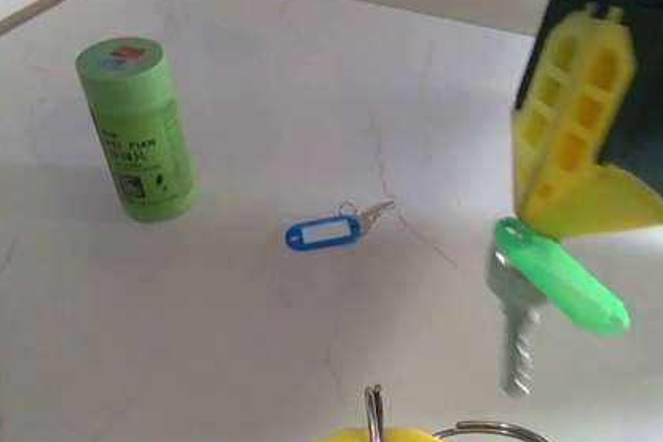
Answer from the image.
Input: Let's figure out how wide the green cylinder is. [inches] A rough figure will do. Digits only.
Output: 2
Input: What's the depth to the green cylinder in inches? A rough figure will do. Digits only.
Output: 13
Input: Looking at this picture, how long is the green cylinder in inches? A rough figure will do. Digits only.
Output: 5
